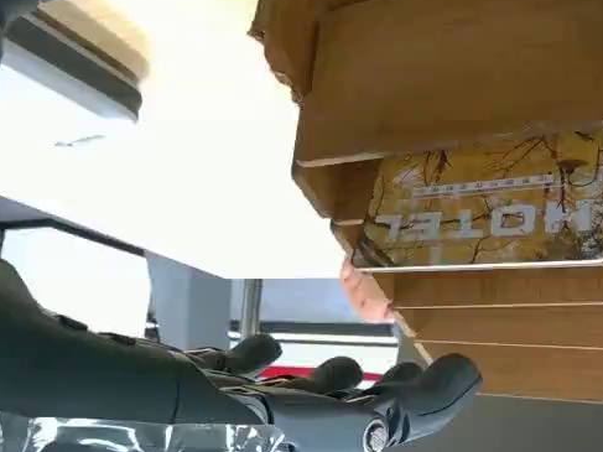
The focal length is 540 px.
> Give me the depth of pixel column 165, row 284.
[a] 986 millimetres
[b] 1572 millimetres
[b]
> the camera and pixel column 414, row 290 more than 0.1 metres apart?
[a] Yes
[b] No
[a]
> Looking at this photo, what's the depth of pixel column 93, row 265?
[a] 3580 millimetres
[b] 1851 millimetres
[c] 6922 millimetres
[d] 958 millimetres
[a]
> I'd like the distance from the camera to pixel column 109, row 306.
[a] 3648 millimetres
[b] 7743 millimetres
[a]
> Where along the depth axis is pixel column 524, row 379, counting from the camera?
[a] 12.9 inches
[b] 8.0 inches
[b]
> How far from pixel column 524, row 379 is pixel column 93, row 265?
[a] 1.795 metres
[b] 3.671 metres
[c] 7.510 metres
[b]
